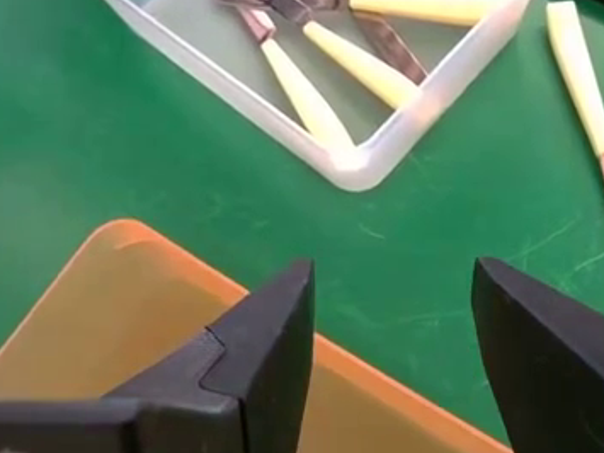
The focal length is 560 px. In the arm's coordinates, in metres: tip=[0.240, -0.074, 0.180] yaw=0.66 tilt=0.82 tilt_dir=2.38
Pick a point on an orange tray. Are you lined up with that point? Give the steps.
Orange tray: at (131, 298)
Going straight down, the gripper lands at: (434, 398)
Offset right in the picture: about -0.169 m
Offset up in the picture: about 0.055 m
Picture right, in the arm's axes = (cos(yaw), sin(yaw)) = (cos(0.66), sin(0.66)) = (0.790, 0.613)
Picture up, in the arm's axes = (-sin(yaw), cos(yaw)) = (-0.613, 0.790)
Move = offset right * picture right + offset up * picture up = -0.169 * (0.790, 0.613) + 0.055 * (-0.613, 0.790) = (-0.167, -0.060) m
Target = tip + move = (0.240, -0.074) + (-0.167, -0.060) = (0.073, -0.134) m
Length of the move = sqrt((-0.167)^2 + (-0.060)^2) = 0.177 m
Lined up (within 0.02 m)? 0.177 >= 0.02, so no
